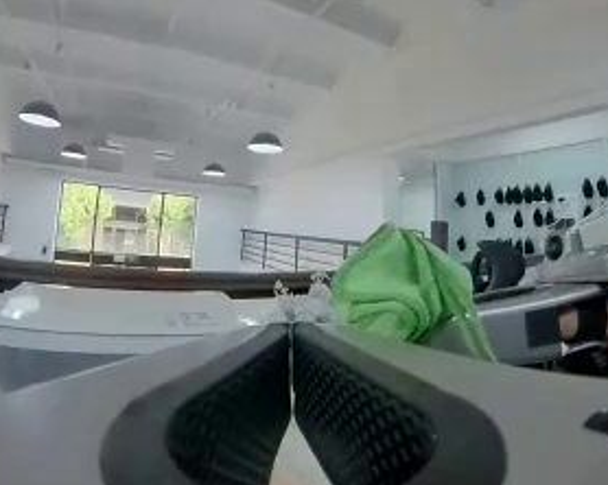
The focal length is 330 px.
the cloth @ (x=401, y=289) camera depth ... 0.16 m
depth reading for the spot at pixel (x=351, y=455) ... 0.09 m
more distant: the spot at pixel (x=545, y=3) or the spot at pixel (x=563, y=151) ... the spot at pixel (x=563, y=151)
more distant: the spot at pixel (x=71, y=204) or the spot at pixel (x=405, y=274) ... the spot at pixel (x=71, y=204)
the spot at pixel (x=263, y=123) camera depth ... 6.04 m
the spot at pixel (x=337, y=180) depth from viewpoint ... 5.36 m
